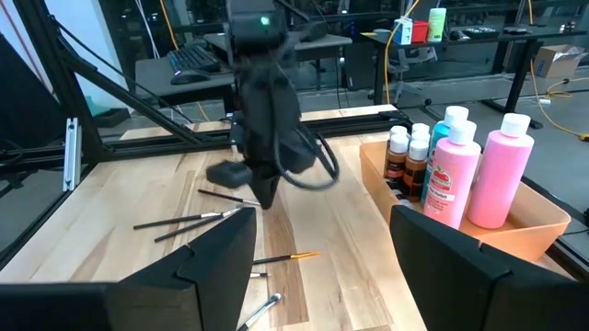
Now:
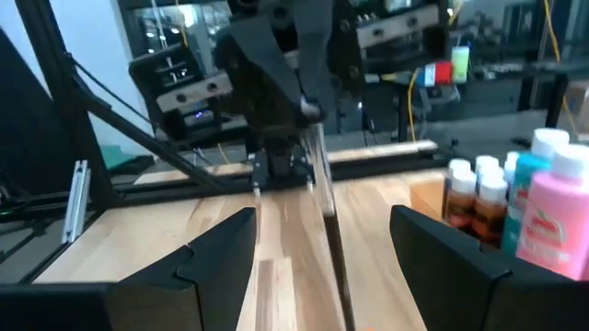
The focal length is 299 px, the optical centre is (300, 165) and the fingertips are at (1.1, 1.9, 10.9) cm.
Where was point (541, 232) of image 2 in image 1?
[438, 181]
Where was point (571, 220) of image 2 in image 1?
[456, 172]
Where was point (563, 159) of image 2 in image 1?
[456, 131]
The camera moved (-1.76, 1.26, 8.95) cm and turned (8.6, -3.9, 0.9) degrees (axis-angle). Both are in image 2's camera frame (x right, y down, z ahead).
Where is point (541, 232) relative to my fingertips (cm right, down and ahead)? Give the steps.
Match in image 1: (438, 181)
Lens distortion: small
Without the rotation = (438, 181) rotated by (-8.6, 3.9, -0.9) degrees = (467, 226)
Parallax in x = 467 − 541 = -74 px
Pixels from centre = 467 − 300 = 167 px
Depth = (focal length × move right − pixels from centre × move ahead) ÷ parallax = (299 × (-1.76) − 167 × 8.95) ÷ (-74) = (-526.24 − 1494.65) ÷ (-74) = -2020.89 ÷ (-74) = 27.3 cm
Right of the camera ≈ 22.3 cm
Down from the camera ≈ 6.2 cm
From the fingertips = (right, down, depth) − fingertips = (22.3, 6.2, 27.3) − (1.1, 1.9, 10.9) = (21.2, 4.3, 16.4) cm
Between the fingers? no
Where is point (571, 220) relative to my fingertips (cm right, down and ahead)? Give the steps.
Match in image 1: (456, 172)
Lens distortion: small
Without the rotation = (456, 172) rotated by (-8.6, 3.9, -0.9) degrees = (486, 216)
Parallax in x = 486 − 571 = -85 px
Pixels from centre = 486 − 300 = 186 px
Depth = (focal length × move right − pixels from centre × move ahead) ÷ parallax = (299 × (-1.76) − 186 × 8.95) ÷ (-85) = (-526.24 − 1664.7) ÷ (-85) = -2190.94 ÷ (-85) = 25.8 cm
Right of the camera ≈ 23.6 cm
Down from the camera ≈ 4.8 cm
From the fingertips = (right, down, depth) − fingertips = (23.6, 4.8, 25.8) − (1.1, 1.9, 10.9) = (22.5, 2.9, 14.9) cm
Between the fingers? no
